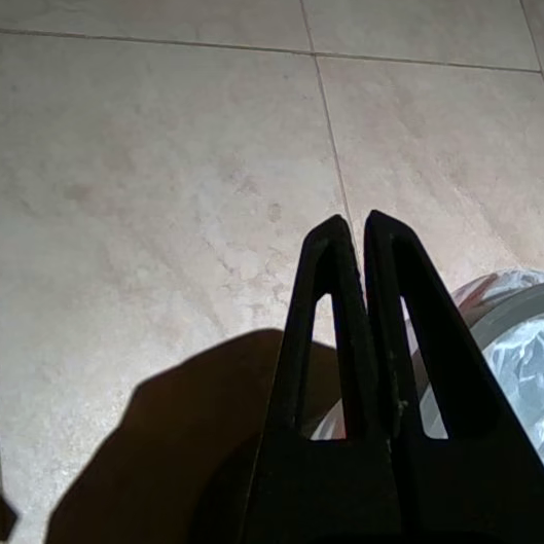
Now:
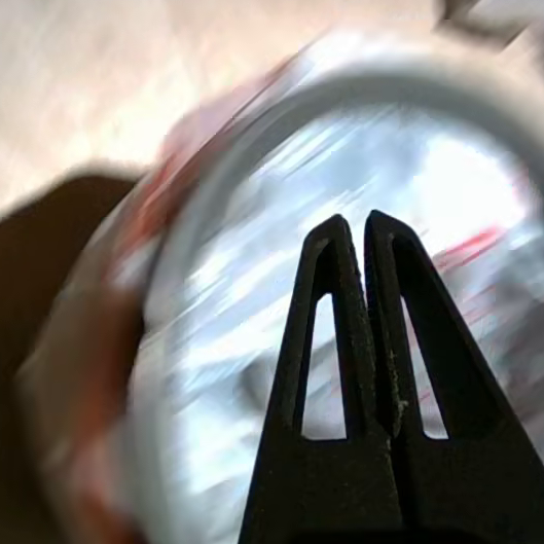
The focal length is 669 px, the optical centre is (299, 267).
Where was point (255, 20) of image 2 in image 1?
[411, 194]
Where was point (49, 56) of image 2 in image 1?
[229, 221]
